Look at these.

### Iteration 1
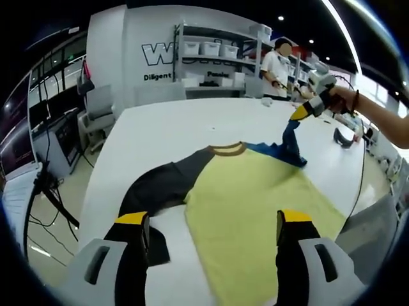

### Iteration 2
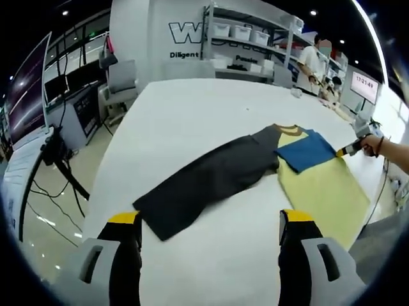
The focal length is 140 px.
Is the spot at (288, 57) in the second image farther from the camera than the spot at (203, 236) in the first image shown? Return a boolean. true
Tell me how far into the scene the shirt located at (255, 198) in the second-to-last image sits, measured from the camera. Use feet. 0.9 ft
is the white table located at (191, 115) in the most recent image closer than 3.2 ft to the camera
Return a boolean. true
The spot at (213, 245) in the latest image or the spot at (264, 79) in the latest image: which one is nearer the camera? the spot at (213, 245) in the latest image
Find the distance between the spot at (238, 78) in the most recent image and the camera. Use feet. 8.1 ft
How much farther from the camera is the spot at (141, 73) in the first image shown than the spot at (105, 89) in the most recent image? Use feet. 2.0 ft
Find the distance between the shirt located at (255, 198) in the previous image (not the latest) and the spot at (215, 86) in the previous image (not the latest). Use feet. 7.5 ft
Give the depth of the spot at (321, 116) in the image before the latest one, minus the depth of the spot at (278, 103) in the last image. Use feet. 1.3 ft
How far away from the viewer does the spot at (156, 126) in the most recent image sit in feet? 1.3 ft
